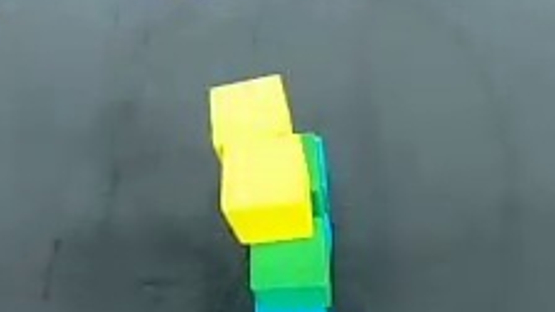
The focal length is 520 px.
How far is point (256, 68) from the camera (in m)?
0.34
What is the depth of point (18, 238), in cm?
30.3
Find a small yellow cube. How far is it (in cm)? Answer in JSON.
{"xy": [249, 107], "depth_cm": 20.7}
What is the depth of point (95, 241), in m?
0.29
